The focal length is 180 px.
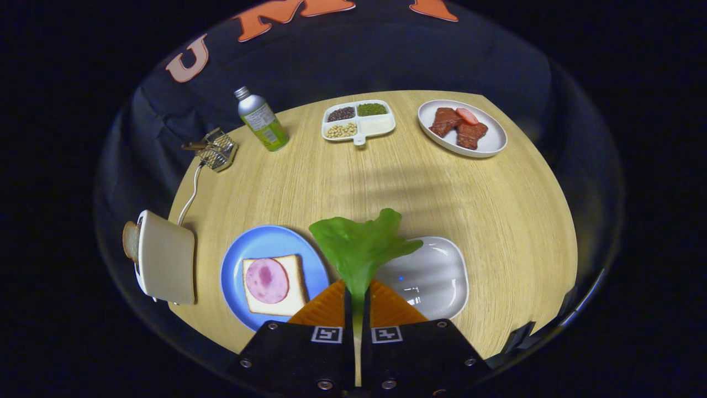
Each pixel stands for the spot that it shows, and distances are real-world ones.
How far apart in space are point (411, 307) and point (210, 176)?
0.602 meters

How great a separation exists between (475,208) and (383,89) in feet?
1.627

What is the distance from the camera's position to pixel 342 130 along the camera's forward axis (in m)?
0.360

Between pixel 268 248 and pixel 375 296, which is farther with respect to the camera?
pixel 268 248

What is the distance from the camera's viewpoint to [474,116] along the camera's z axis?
293 mm

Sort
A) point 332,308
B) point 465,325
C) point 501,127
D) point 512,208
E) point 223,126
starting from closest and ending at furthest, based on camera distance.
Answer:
point 332,308 → point 465,325 → point 512,208 → point 501,127 → point 223,126

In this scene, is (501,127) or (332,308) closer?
(332,308)

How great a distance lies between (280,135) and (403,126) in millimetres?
277

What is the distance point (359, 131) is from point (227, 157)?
14.42 inches

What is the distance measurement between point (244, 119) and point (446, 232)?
437 millimetres

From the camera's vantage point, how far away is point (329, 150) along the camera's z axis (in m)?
0.351

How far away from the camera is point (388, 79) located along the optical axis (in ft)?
1.384

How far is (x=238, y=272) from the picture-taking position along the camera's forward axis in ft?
0.797

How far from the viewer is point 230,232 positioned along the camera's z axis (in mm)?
300

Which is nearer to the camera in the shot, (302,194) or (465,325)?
(465,325)

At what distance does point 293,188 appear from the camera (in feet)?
1.055

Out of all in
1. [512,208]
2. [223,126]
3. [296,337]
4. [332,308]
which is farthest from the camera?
[223,126]

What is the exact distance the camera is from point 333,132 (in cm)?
35.8

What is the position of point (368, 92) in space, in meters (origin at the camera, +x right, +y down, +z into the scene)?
(0.033, -0.421, 0.474)

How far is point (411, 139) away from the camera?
1.060 ft

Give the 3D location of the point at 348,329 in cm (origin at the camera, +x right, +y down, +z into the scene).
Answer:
(-0.5, 7.4, 7.4)

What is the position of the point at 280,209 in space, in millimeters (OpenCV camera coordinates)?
(-140, 6, 305)

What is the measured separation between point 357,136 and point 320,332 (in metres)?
0.347
